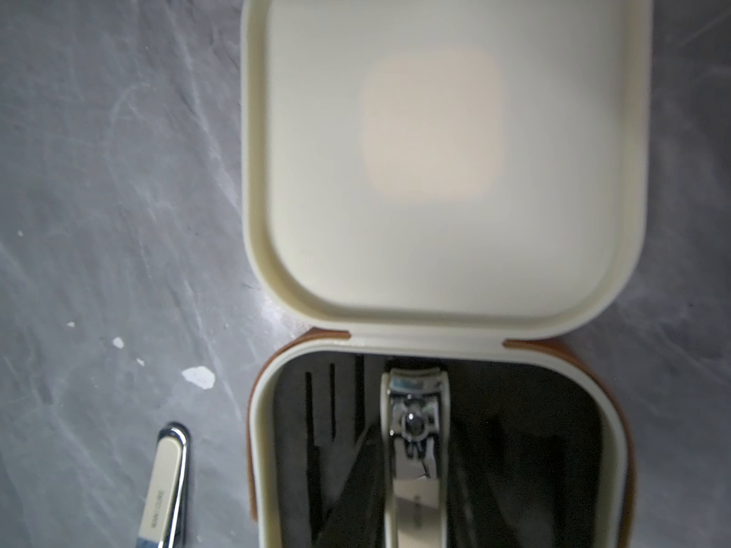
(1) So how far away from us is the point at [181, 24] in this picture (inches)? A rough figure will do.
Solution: 4 in
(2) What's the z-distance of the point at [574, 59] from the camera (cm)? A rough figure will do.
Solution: 7 cm
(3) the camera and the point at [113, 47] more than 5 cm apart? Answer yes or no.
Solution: Yes
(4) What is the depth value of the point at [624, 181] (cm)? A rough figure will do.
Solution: 8 cm
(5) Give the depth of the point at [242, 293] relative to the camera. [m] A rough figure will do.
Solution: 0.11 m
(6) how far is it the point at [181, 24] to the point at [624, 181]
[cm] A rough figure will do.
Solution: 14 cm
